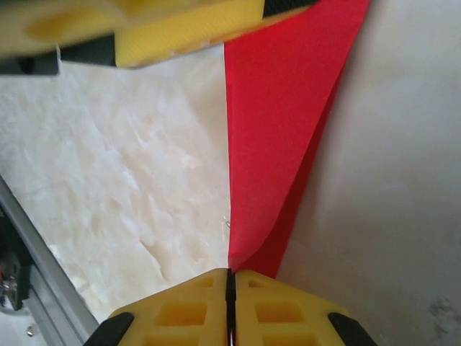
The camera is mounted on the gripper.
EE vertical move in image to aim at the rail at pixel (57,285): down
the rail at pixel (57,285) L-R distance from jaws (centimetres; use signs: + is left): 14.4
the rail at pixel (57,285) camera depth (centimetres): 23.3
